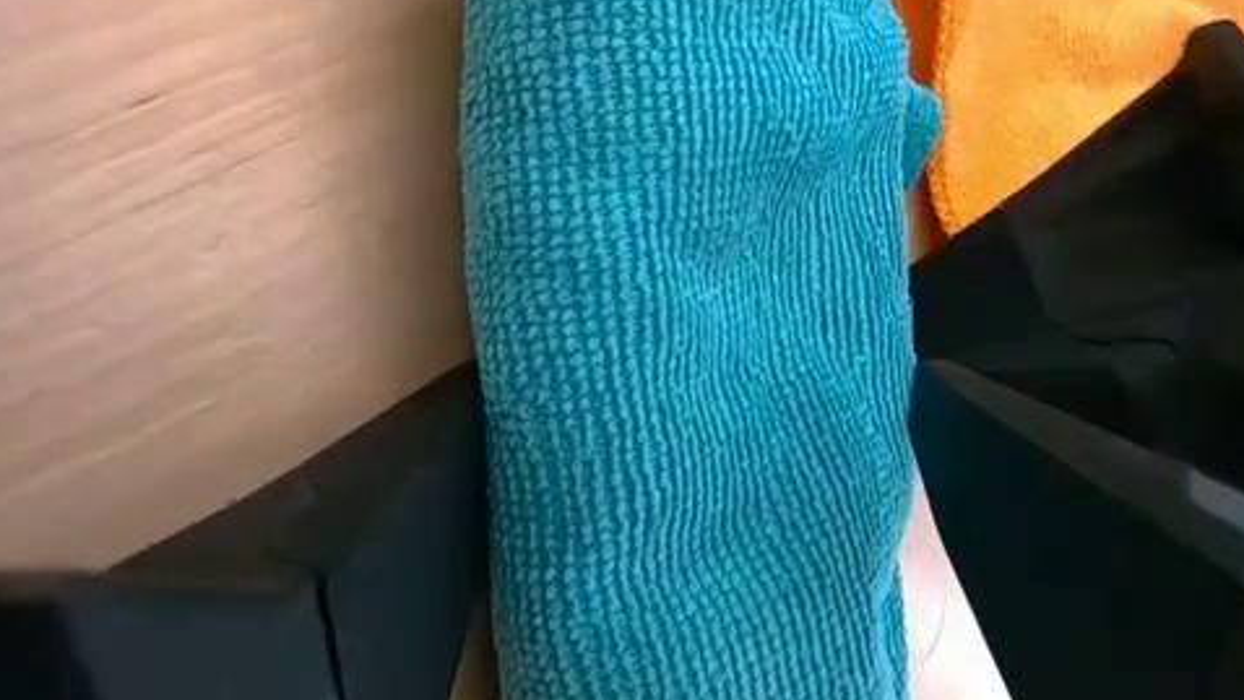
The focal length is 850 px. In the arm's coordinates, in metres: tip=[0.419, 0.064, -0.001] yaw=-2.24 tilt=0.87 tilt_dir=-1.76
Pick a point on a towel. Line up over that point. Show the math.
Towel: pixel (690, 240)
Spot straight below the gripper: (699, 409)
Error right in the picture ≈ -0.013 m
Error up in the picture ≈ 0.021 m
Picture right, in the arm's axes = (cos(yaw), sin(yaw)) = (cos(-2.24), sin(-2.24)) = (-0.620, -0.784)
Picture up, in the arm's axes = (-sin(yaw), cos(yaw)) = (0.784, -0.620)
Move = error right × picture right + error up × picture up = -0.013 × (-0.620, -0.784) + 0.021 × (0.784, -0.620) = (0.025, -0.003) m
Goal = tip + move = (0.419, 0.064) + (0.025, -0.003) = (0.444, 0.061) m
Length of the move = √(0.025² + (-0.003)²) = 0.025 m
Lined up already (within 0.02 m)? 0.025 ≥ 0.02, so no
